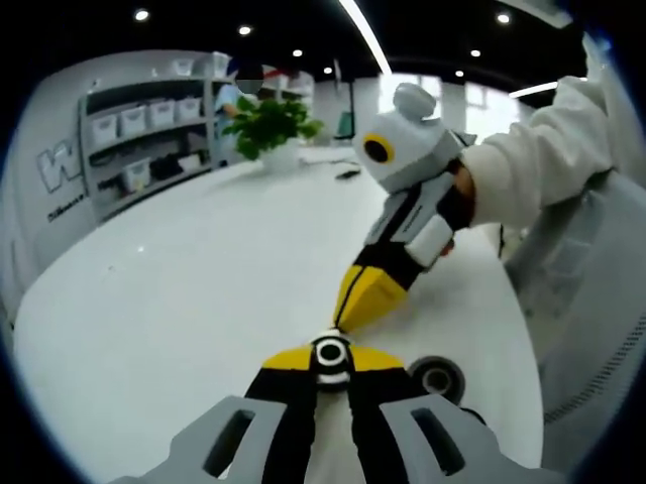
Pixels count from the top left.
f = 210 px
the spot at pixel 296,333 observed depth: 16 centimetres
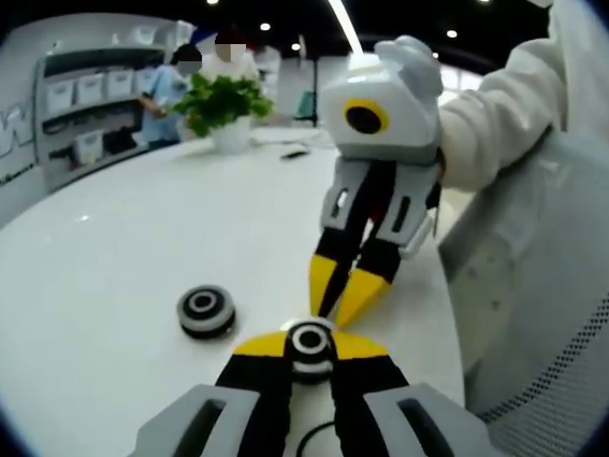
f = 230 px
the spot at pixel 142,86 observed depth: 143 centimetres
